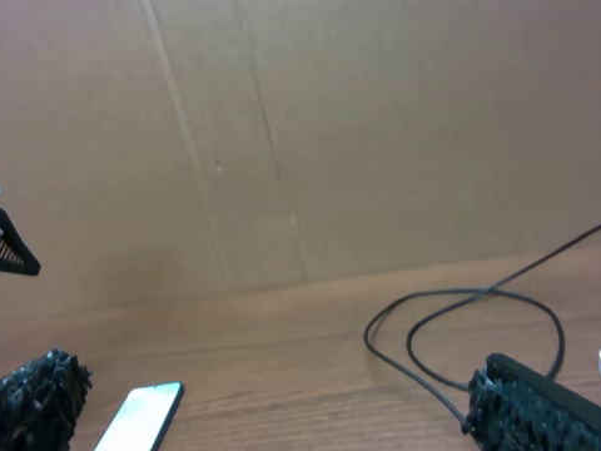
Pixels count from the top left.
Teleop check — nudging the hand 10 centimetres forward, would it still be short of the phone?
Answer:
Yep
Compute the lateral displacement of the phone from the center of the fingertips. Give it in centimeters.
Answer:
That's 16.4 centimetres left.
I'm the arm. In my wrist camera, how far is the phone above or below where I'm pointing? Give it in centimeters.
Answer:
A correction of 32.0 centimetres down.
